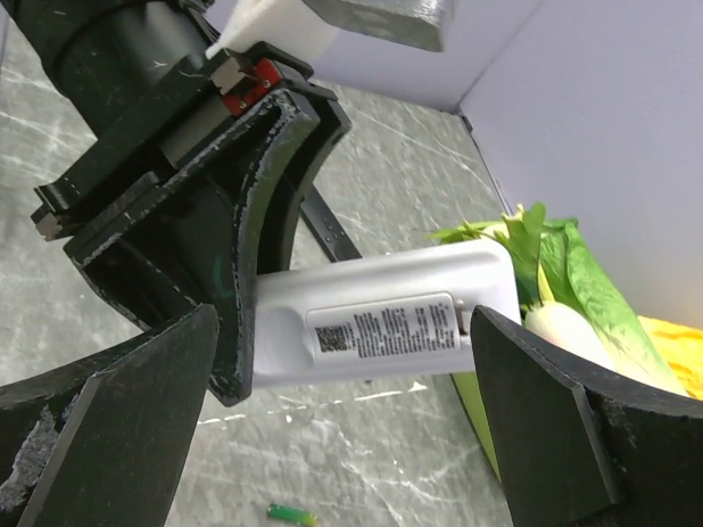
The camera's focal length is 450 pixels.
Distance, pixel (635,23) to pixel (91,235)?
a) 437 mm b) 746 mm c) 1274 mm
b
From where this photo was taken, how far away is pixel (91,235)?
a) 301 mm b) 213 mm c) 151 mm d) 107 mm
c
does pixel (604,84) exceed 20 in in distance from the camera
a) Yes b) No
a
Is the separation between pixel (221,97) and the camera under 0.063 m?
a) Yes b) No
b
